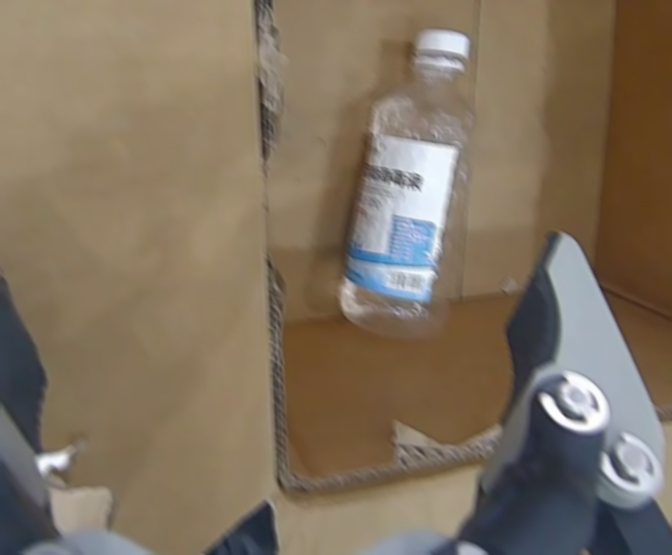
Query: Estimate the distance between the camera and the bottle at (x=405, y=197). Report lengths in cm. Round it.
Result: 32
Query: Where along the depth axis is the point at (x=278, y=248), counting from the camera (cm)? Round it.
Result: 36
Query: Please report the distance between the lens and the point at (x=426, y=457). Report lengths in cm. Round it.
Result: 26
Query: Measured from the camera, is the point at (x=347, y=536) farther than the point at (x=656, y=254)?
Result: no
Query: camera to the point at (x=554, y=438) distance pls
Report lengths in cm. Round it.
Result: 9
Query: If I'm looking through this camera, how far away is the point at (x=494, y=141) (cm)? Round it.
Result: 40
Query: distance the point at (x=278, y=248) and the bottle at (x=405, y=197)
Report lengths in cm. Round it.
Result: 9
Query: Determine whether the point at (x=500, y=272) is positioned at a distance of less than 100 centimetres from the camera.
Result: yes
